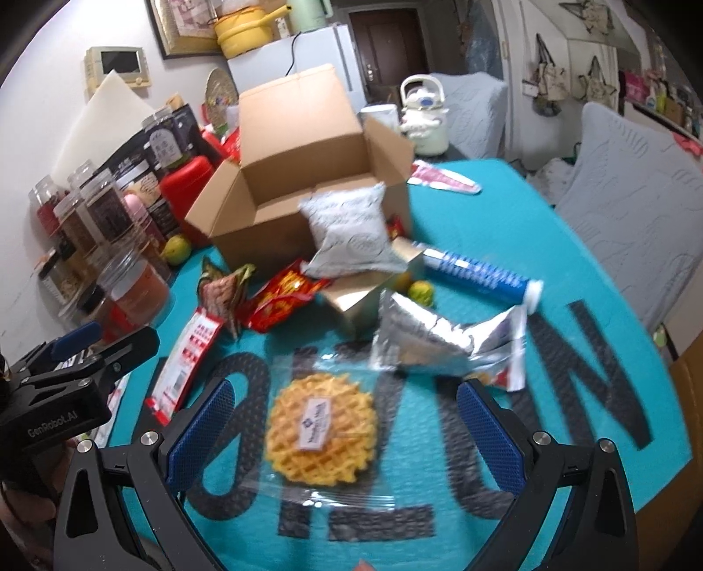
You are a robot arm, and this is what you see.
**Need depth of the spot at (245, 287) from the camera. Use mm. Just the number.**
274

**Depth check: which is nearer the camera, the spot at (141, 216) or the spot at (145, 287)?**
spot at (145, 287)

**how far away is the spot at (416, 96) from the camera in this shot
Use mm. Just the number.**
441

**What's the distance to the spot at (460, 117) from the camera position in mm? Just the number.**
601

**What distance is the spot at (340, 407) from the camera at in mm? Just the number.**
180

